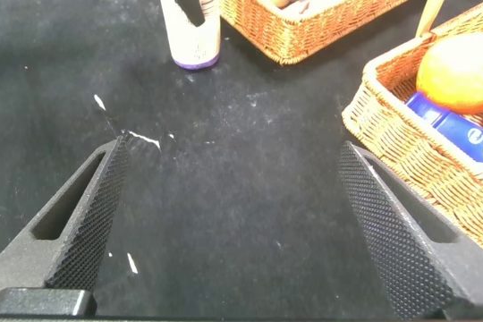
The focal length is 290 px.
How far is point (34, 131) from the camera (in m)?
0.354
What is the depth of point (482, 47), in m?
0.253
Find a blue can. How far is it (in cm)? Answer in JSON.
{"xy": [468, 135], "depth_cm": 24.6}
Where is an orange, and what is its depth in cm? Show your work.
Position in the image: (458, 72)
Opposite edges: (457, 35), (457, 112)
Size in the image = 112 − 35 = 77 px
Real size ≈ 7.2 cm
Depth = focal length × real size ÷ size in the image = 290 × 7.2 ÷ 77 = 27.1 cm
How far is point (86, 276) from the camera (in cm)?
8.6
